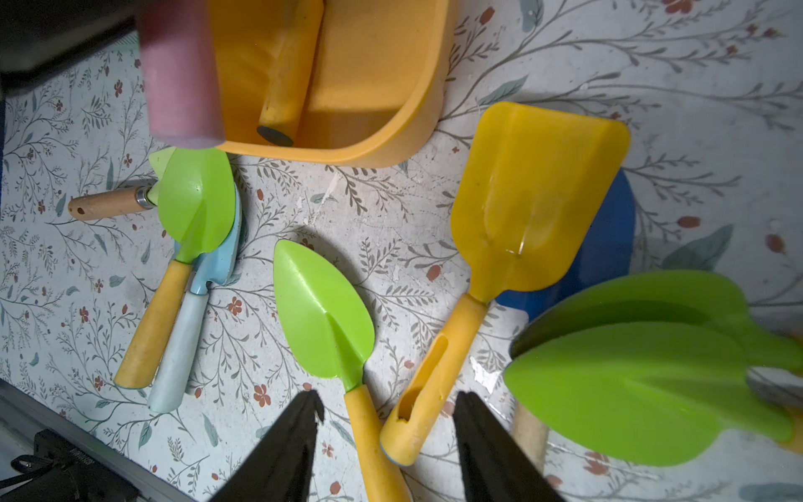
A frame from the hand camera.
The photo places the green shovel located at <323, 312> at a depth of 213mm.
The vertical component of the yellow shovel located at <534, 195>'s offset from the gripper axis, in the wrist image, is 43mm up.
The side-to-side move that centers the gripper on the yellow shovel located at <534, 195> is 78mm right.
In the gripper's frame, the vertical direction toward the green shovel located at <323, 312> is down.
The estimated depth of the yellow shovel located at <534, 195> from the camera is 153mm.
